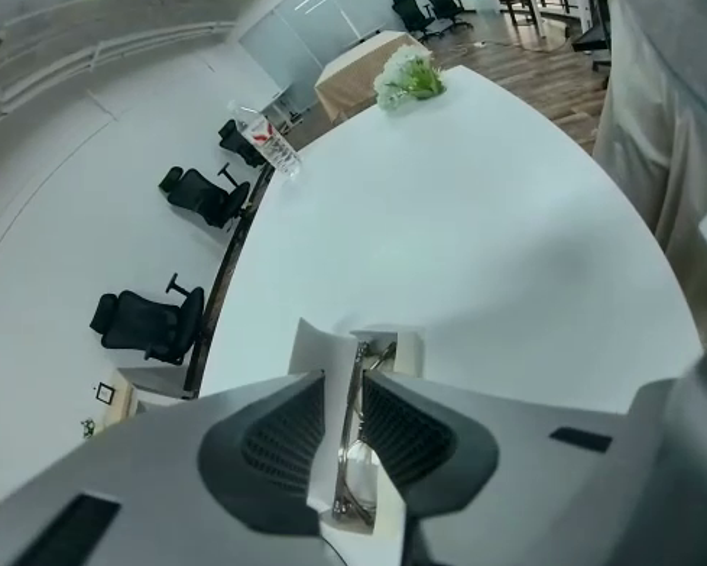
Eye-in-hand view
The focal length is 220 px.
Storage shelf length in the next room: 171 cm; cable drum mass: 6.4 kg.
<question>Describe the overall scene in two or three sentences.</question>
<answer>A gripper with two dark, ridged fingers is held over a white table in an office-like room, with an open white box holding shiny metallic items between the fingers. A clear bottle and a bunch of white flowers are also on the table. Black office chairs, pale walls and a wood-look floor are visible beyond it.</answer>
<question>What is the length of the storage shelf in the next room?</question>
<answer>The storage shelf in the next room is 171 cm long.</answer>
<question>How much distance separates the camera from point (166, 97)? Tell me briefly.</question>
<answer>Roughly 172.4 centimetres from the viewpoint.</answer>
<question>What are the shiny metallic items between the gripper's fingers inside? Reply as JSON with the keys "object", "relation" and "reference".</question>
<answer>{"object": "shiny metallic items", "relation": "in", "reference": "open white box"}</answer>
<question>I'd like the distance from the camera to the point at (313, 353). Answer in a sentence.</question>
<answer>I'd estimate 17.1 centimetres.</answer>
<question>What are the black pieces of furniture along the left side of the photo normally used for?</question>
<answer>Sitting on</answer>
